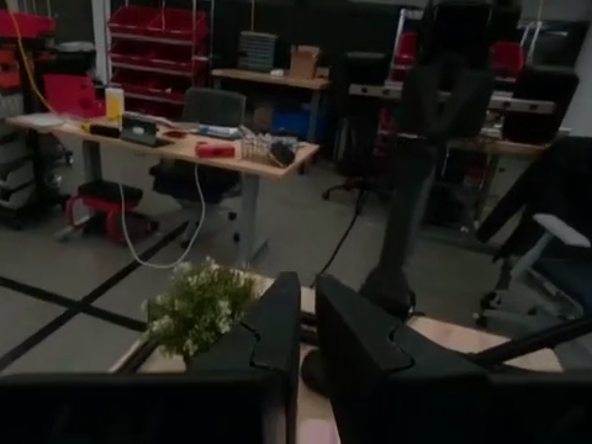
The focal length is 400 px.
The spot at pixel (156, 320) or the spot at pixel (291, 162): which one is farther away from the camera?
spot at pixel (291, 162)

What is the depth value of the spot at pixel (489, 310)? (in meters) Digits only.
2.44

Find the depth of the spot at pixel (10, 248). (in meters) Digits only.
2.52

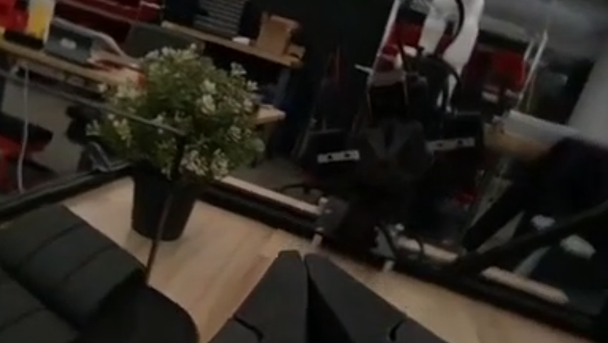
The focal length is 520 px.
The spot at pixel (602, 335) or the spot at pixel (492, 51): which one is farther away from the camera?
spot at pixel (492, 51)

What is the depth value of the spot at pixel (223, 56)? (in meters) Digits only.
5.02

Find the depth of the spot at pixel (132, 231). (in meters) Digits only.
0.60

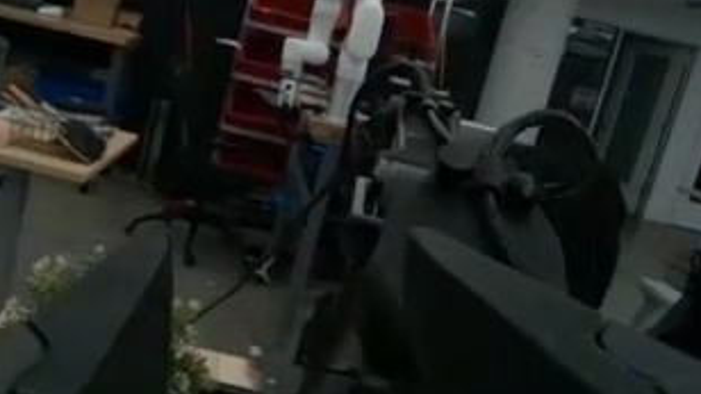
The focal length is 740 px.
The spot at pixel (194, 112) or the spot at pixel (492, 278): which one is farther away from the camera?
spot at pixel (194, 112)

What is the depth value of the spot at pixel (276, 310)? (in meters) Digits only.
3.66

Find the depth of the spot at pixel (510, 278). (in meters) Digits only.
0.09

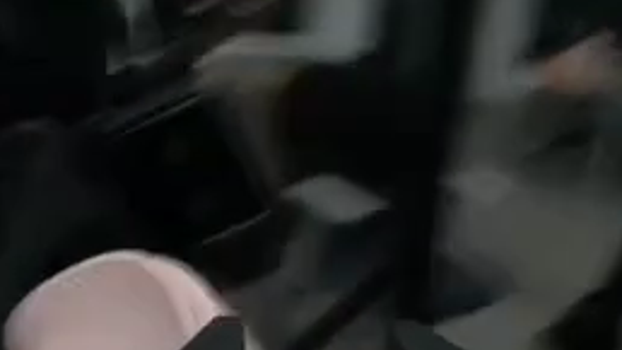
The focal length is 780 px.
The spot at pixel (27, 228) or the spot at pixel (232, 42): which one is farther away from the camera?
spot at pixel (232, 42)

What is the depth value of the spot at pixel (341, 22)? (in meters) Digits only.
4.85

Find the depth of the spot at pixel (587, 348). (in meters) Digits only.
0.97

